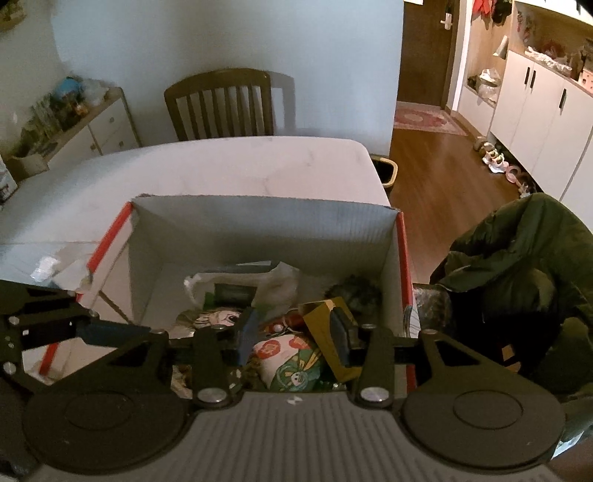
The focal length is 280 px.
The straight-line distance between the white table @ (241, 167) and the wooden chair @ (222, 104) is 0.75 metres.
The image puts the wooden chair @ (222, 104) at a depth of 1.03 metres.
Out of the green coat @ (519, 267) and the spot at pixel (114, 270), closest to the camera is the spot at pixel (114, 270).
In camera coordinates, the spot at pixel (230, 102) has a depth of 1.02 metres.
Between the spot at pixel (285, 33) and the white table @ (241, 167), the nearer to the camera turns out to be the white table @ (241, 167).
